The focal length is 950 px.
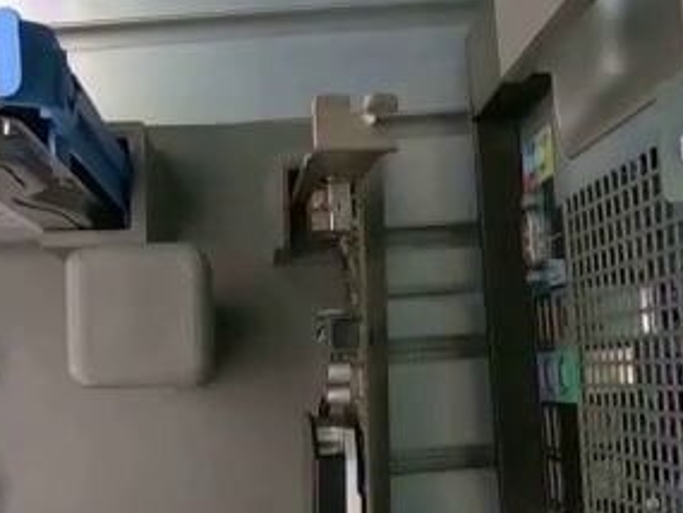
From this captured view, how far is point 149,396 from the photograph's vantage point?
1.066 feet

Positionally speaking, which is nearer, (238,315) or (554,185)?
(554,185)

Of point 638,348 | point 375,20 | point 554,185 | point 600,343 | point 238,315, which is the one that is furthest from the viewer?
point 375,20

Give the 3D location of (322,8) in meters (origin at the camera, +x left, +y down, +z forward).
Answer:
(0.007, -0.087, 0.352)

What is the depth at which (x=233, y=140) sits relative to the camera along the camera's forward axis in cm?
33.8

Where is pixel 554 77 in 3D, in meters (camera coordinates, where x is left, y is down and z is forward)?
(-0.062, -0.051, 0.291)

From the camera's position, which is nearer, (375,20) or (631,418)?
(631,418)

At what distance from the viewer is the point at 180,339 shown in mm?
189

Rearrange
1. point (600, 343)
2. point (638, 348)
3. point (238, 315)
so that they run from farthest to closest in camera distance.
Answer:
1. point (238, 315)
2. point (600, 343)
3. point (638, 348)

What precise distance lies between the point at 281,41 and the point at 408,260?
0.295ft

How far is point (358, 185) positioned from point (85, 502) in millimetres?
153

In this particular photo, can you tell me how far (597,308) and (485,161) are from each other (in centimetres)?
8.4

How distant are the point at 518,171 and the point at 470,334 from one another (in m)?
0.059

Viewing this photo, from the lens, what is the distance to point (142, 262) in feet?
0.625

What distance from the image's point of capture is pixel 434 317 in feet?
1.120

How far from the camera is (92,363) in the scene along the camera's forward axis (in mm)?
188

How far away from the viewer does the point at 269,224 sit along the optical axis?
334mm

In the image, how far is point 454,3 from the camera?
13.96 inches

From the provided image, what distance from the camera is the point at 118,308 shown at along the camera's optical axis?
7.45 inches

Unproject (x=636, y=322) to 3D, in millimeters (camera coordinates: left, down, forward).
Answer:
(-73, 17, 237)

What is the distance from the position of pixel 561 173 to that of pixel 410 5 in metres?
0.099

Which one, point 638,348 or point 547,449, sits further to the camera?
point 547,449

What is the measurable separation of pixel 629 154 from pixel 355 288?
0.078m
